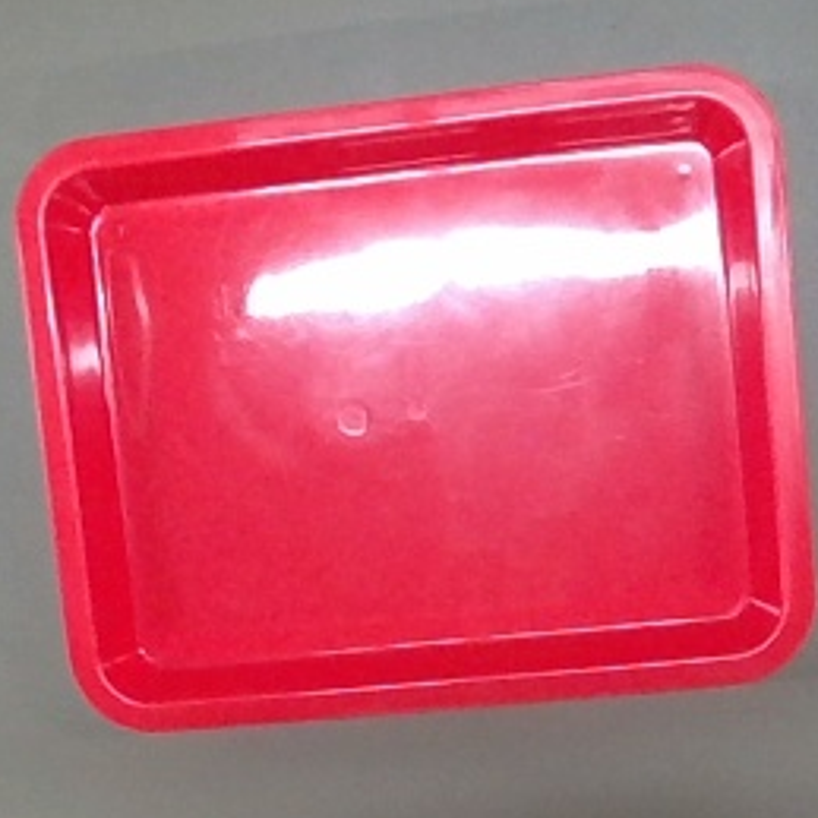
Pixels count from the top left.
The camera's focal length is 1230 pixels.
the red tray at (409,115) depth value: 21 in
the red tray at (409,115) span across: 13 in
